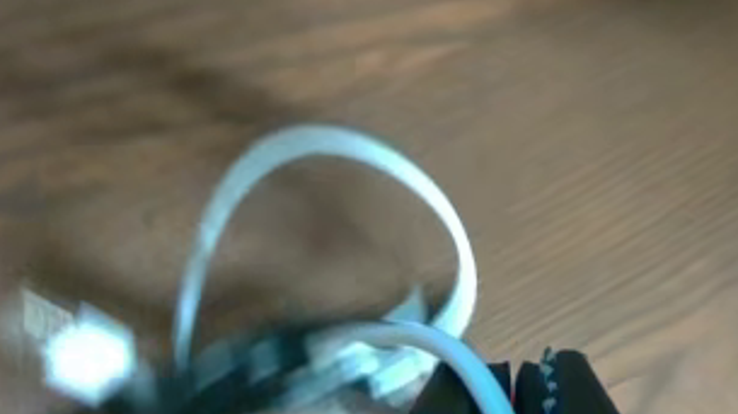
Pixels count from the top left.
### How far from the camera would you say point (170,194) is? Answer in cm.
Estimated at 33.3 cm.

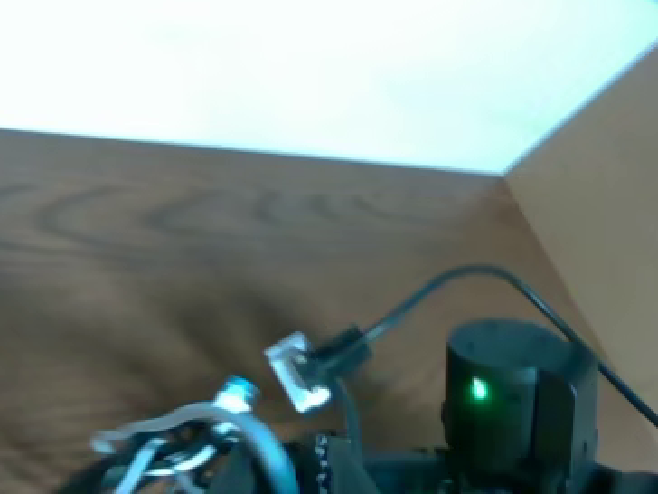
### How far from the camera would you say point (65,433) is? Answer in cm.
Estimated at 43.1 cm.

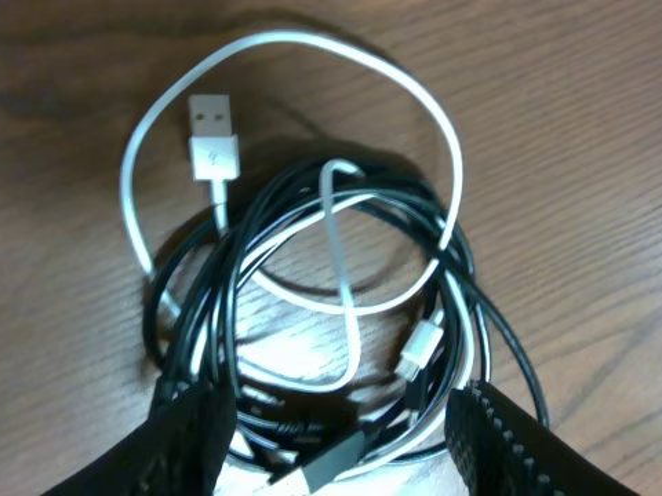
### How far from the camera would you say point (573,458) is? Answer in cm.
Estimated at 6.2 cm.

